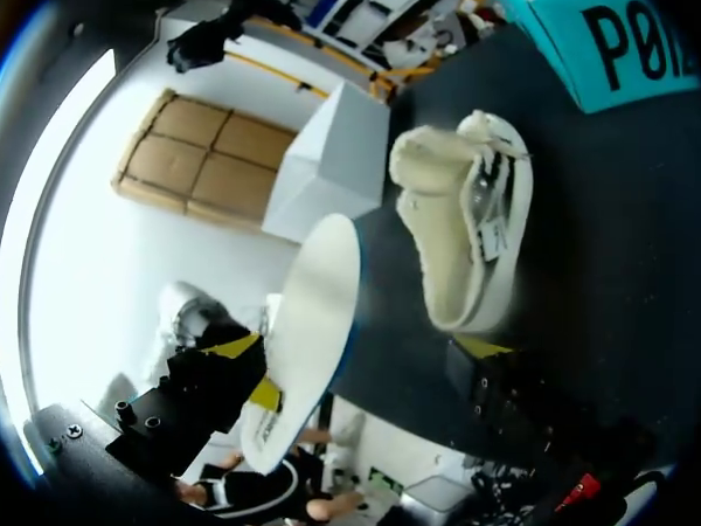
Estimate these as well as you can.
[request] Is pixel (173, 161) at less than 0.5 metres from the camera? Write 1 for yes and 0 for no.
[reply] 0
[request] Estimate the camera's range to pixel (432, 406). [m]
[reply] ~0.25 metres
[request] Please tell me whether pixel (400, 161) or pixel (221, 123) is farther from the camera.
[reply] pixel (221, 123)
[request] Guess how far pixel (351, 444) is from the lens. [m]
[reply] ~1.34 metres
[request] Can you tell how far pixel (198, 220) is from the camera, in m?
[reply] ~1.29 metres
